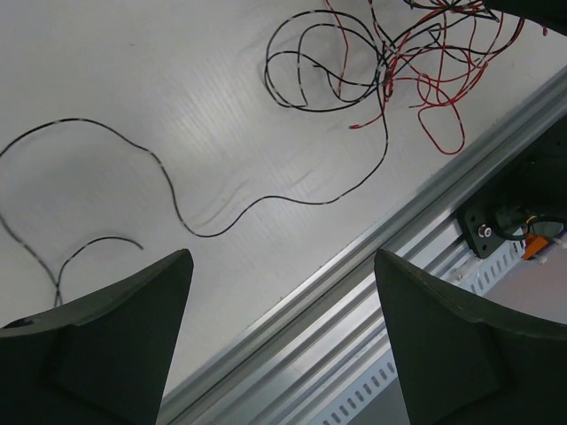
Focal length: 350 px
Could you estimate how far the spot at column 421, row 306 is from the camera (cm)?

Somewhere near 9.7 centimetres.

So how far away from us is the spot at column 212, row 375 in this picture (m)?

About 0.303 metres.

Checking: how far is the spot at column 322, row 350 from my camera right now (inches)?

13.1 inches, roughly.

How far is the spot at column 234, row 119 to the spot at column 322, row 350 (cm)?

Best guess: 22.9 centimetres.

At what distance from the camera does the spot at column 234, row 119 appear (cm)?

25.4 centimetres from the camera.

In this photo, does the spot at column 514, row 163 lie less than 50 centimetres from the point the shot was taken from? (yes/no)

yes

